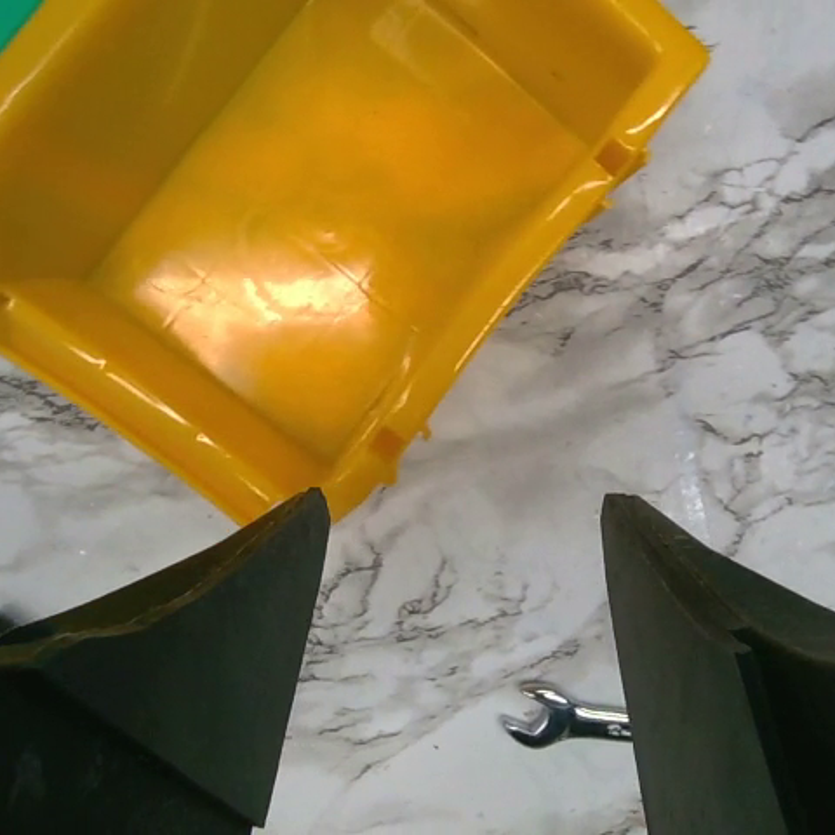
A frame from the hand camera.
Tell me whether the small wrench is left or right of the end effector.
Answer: Right.
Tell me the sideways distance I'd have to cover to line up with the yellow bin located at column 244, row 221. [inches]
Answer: Left: 3.1 inches.
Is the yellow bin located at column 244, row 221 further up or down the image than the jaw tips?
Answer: Up.
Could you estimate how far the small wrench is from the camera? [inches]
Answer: 10.2 inches.
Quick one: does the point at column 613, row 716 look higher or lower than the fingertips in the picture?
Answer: Lower.
